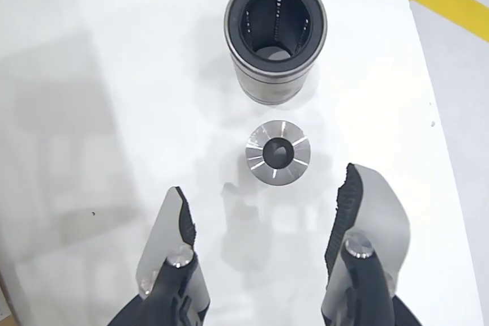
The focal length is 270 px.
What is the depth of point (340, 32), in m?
0.196
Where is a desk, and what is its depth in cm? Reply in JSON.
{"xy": [92, 69], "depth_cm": 19.7}
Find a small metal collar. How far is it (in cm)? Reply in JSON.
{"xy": [278, 153], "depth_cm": 15.4}
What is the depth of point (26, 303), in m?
0.212
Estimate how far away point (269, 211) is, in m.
0.209
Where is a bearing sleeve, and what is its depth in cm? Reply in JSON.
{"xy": [275, 47], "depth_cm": 19.7}
